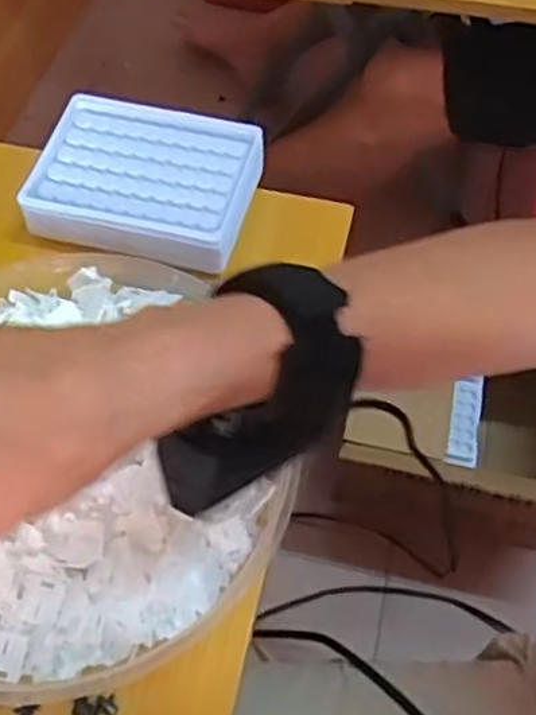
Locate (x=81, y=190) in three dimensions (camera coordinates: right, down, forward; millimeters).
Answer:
(-115, -103, 518)

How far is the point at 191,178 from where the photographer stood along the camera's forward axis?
1.722 ft

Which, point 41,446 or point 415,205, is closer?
point 41,446

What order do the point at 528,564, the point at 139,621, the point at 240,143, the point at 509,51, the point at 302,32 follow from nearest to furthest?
the point at 139,621, the point at 240,143, the point at 509,51, the point at 528,564, the point at 302,32

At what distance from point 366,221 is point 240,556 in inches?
28.91

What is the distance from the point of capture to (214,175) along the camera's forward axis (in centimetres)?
52.5

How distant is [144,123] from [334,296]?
0.31 meters

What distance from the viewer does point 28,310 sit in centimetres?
47.1

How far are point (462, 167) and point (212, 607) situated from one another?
29.98 inches

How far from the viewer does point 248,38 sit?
1327 mm

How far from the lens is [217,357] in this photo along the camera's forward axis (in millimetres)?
267

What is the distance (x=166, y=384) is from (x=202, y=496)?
0.253 ft

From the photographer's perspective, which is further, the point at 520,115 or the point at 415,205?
the point at 415,205

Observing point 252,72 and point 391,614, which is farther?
point 252,72

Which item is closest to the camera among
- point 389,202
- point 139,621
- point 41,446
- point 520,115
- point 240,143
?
point 41,446

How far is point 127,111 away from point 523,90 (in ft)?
1.44

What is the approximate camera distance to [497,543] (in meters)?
0.95

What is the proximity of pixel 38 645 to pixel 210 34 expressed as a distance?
115.6 cm

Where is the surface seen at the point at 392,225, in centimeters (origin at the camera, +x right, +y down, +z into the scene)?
(16.0, -17.0, 108.6)

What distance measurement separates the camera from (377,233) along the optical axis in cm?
109.4

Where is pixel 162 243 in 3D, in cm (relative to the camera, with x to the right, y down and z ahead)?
(-6.3, -6.9, 50.6)

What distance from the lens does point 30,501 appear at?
0.837 feet

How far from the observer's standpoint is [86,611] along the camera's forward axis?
0.40 metres
